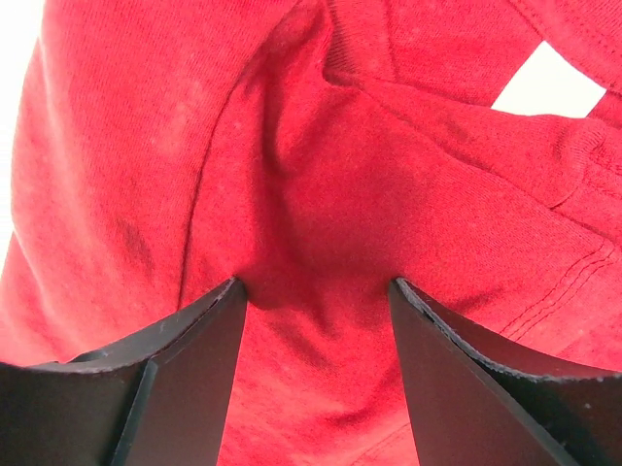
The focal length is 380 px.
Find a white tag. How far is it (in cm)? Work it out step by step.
Pixel: (547, 86)
Edges: (516, 72), (571, 117)
Span in the image = sqrt((571 - 516)**2 + (117 - 72)**2) = 71 px
True span ~ 2.4 cm
Depth = focal length * true span / span in the image = 380 * 2.4 / 71 = 12.8 cm
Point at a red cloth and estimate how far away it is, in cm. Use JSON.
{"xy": [312, 149], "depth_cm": 12.8}
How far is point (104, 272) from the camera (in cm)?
13.8
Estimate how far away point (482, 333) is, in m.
0.09
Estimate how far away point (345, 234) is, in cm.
13.7
